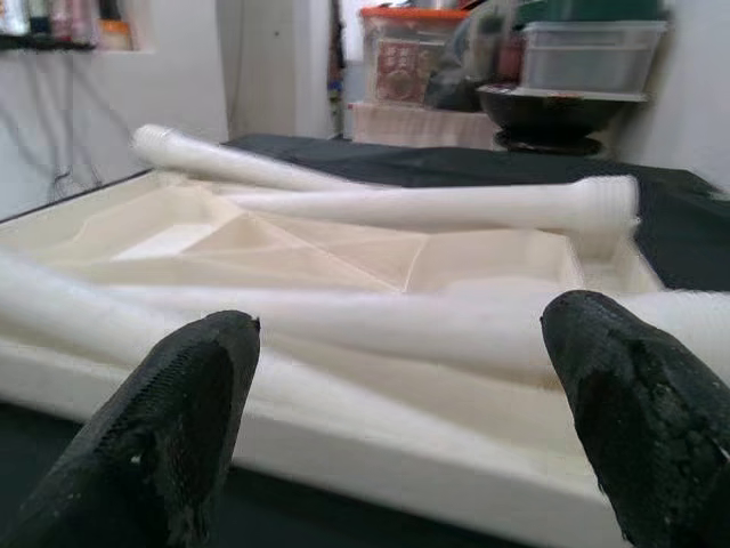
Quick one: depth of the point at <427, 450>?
about 15.7 centimetres
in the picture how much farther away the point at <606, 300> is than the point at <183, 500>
about 2.2 centimetres
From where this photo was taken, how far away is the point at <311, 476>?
about 17.5 centimetres
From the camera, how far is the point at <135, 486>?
about 5.9 centimetres
